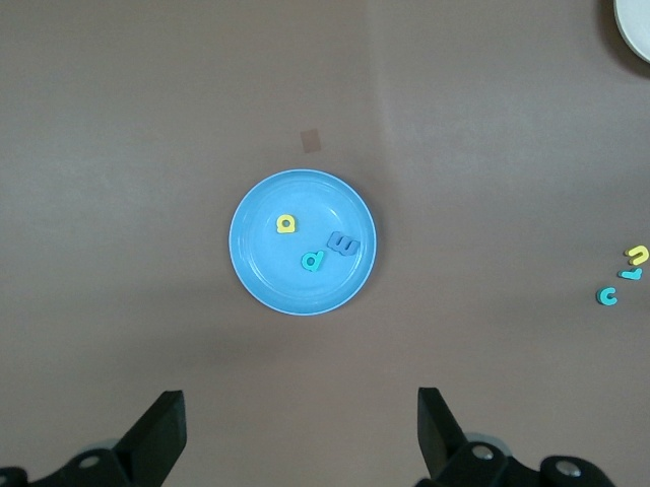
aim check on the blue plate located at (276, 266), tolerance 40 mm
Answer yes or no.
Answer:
no
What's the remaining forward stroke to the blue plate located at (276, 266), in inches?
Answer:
15.4 in
